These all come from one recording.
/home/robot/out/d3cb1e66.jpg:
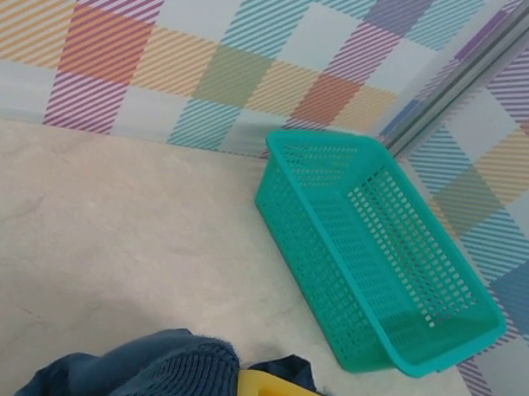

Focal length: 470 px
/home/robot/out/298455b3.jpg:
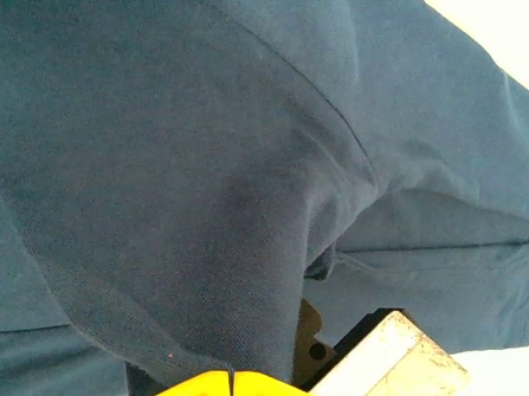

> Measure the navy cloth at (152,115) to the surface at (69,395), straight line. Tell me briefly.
Just about 0.13 meters.
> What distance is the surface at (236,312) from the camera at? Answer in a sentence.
The surface at (236,312) sits about 0.14 meters away.
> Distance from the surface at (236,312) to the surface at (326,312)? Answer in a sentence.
It's about 0.16 meters.
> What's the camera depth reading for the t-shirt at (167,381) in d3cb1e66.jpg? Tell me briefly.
0.08 meters from the camera.
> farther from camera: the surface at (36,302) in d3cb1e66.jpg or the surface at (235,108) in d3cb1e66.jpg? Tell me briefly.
Farther: the surface at (235,108) in d3cb1e66.jpg
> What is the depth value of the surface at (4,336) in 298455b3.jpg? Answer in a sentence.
The surface at (4,336) in 298455b3.jpg sits about 0.17 meters away.
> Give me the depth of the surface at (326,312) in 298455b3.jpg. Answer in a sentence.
The depth is 0.29 meters.
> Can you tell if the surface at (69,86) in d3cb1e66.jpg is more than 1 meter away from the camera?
no
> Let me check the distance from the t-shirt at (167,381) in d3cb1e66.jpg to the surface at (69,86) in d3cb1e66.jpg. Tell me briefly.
Around 0.54 meters.
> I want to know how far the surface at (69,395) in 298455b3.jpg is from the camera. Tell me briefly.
Roughly 0.20 meters from the viewpoint.
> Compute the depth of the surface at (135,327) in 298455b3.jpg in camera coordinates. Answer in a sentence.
The camera is 0.14 meters from the surface at (135,327) in 298455b3.jpg.
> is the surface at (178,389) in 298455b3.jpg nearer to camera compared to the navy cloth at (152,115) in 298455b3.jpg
yes
